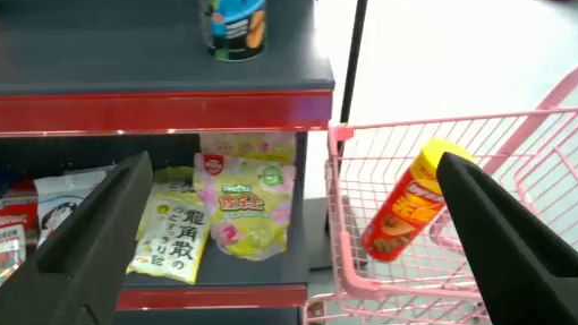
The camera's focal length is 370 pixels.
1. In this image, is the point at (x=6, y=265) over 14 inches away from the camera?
yes
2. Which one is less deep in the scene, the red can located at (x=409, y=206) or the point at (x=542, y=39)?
The red can located at (x=409, y=206), it seems.
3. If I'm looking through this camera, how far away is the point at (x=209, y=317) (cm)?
It's roughly 98.8 centimetres from the lens.
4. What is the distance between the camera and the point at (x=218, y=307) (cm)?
67.3 centimetres.
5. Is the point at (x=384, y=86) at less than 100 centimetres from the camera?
no
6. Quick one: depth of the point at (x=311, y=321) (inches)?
The depth is 39.0 inches.
